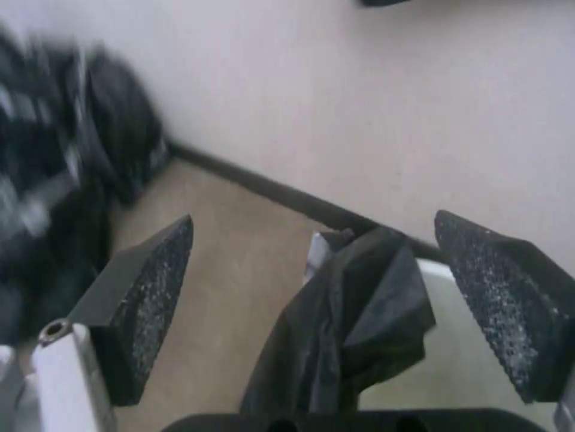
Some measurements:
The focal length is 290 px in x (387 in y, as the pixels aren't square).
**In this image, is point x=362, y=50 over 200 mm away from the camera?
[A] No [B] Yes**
[B]

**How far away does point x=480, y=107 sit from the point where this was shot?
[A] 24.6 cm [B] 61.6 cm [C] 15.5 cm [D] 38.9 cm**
[D]

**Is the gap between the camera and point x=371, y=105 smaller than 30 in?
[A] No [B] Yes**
[B]

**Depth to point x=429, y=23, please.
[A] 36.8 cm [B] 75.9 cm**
[A]

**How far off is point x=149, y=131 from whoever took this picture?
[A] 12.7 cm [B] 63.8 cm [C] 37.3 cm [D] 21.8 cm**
[B]

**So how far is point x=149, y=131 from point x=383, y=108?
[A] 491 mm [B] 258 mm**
[A]

